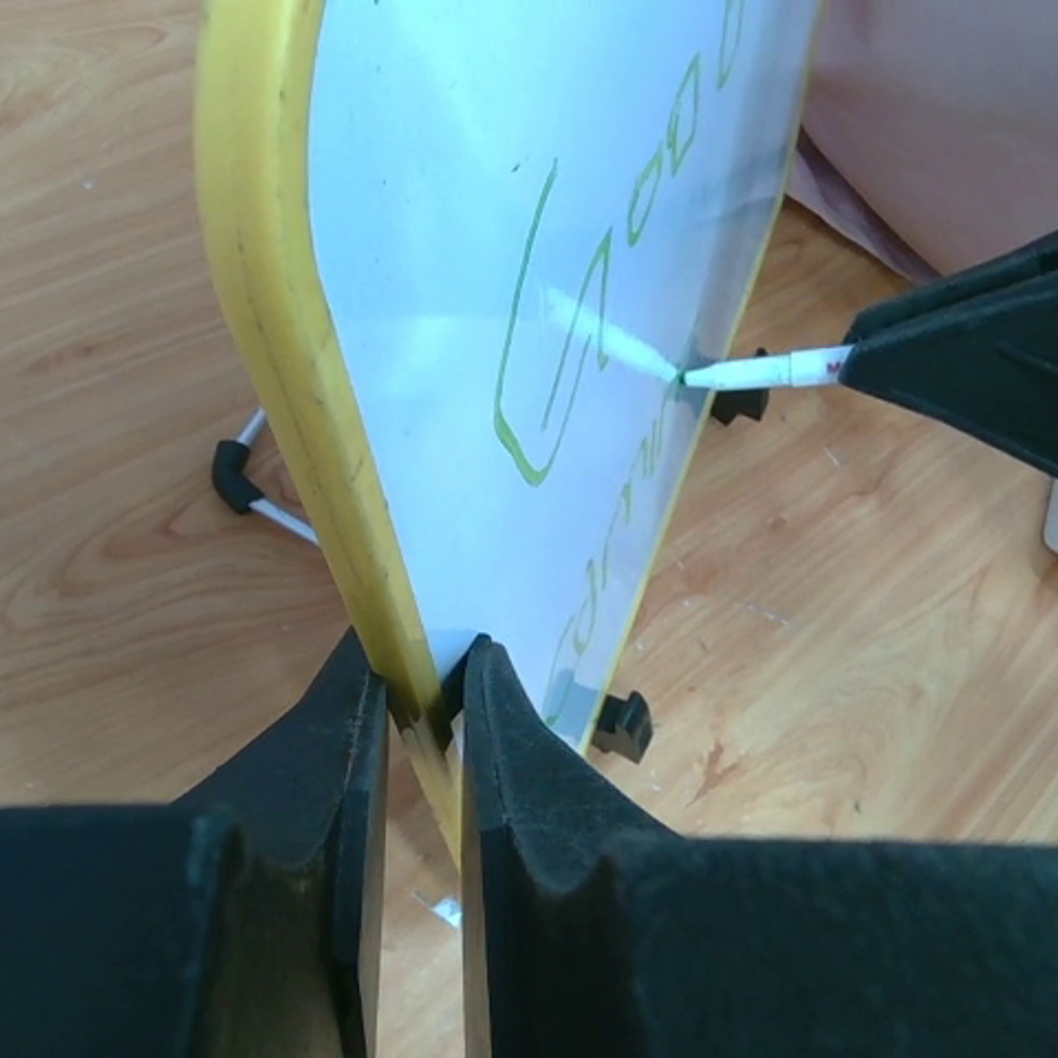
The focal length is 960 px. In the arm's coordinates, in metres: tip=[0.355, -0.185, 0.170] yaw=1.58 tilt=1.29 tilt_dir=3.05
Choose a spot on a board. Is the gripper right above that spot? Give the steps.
Board: pixel (492, 170)
Where the gripper would land: (424, 657)
Error right in the image: about -0.015 m, after correcting for the viewing angle (in raw pixels, the point is right of the landing spot)
Error up in the image: about 0.033 m
Image right, in the arm's axes = (cos(yaw), sin(yaw)) = (cos(1.58), sin(1.58)) = (-0.009, 1.000)
Image up, in the arm's axes = (-sin(yaw), cos(yaw)) = (-1.000, -0.009)
Move = error right * image right + error up * image up = -0.015 * (-0.009, 1.000) + 0.033 * (-1.000, -0.009) = (-0.033, -0.015) m
New position = tip + move = (0.355, -0.185) + (-0.033, -0.015) = (0.322, -0.200) m
Length of the move = sqrt((-0.033)^2 + (-0.015)^2) = 0.036 m
Lined up (within 0.02 m)? 0.036 >= 0.02, so no
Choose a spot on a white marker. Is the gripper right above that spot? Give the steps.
White marker: pixel (812, 364)
Where the gripper would land: (424, 657)
Error right in the image: about 0.120 m
Error up in the image: about 0.105 m
Image right, in the arm's axes = (cos(yaw), sin(yaw)) = (cos(1.58), sin(1.58)) = (-0.009, 1.000)
Image up, in the arm's axes = (-sin(yaw), cos(yaw)) = (-1.000, -0.009)
Move = error right * image right + error up * image up = 0.120 * (-0.009, 1.000) + 0.105 * (-1.000, -0.009) = (-0.106, 0.119) m
New position = tip + move = (0.355, -0.185) + (-0.106, 0.119) = (0.249, -0.066) m
Length of the move = sqrt((-0.106)^2 + 0.119^2) = 0.159 m
Lined up (within 0.02 m)? 0.159 >= 0.02, so no
